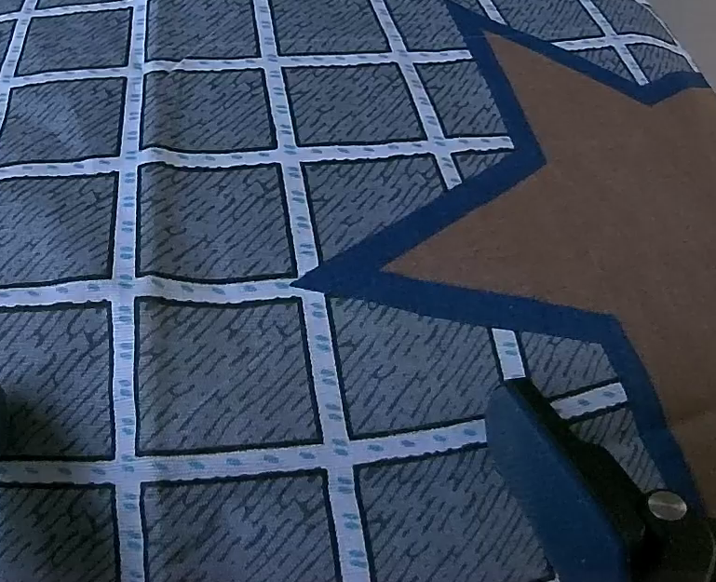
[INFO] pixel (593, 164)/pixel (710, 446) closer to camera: pixel (710, 446)
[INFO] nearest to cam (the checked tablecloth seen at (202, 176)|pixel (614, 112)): the checked tablecloth seen at (202, 176)
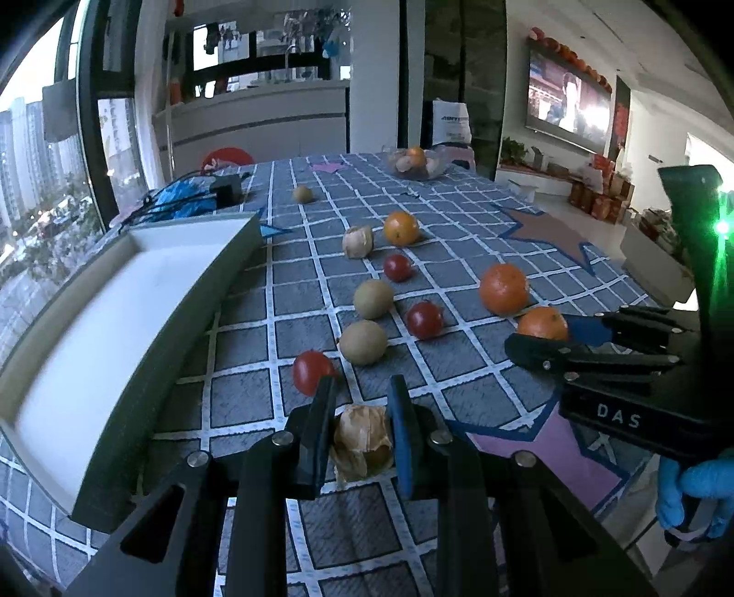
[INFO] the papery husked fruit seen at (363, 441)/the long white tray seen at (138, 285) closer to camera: the papery husked fruit
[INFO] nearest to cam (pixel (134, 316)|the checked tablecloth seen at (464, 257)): pixel (134, 316)
